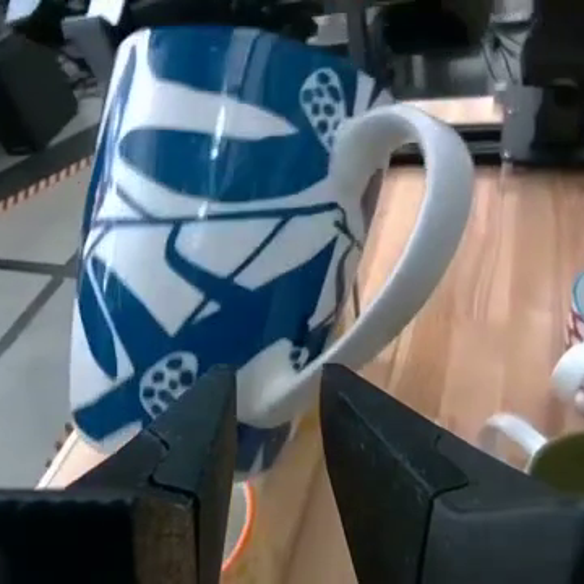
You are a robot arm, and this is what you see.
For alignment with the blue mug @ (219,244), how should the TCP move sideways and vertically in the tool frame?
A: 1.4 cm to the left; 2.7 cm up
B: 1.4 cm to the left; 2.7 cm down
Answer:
A
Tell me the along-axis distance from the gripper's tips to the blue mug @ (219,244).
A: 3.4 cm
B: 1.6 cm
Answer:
B
